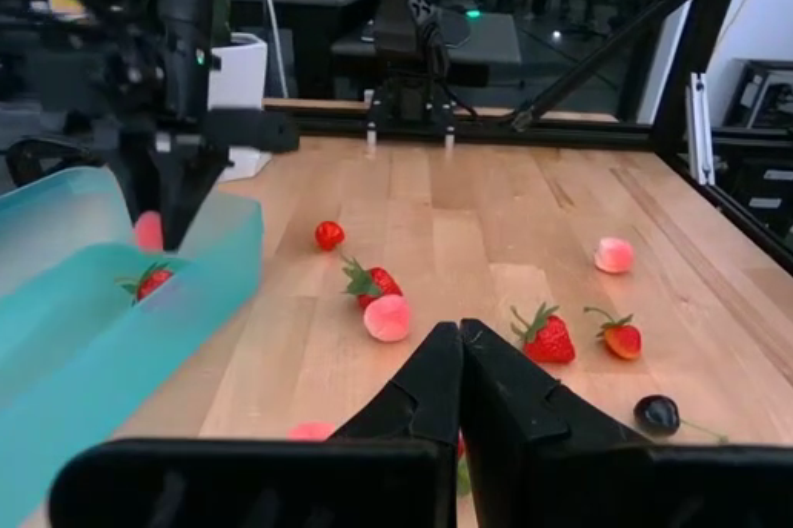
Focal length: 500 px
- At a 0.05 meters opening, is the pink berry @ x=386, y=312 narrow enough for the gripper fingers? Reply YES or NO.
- YES
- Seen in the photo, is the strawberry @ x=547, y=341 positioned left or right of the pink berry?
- right
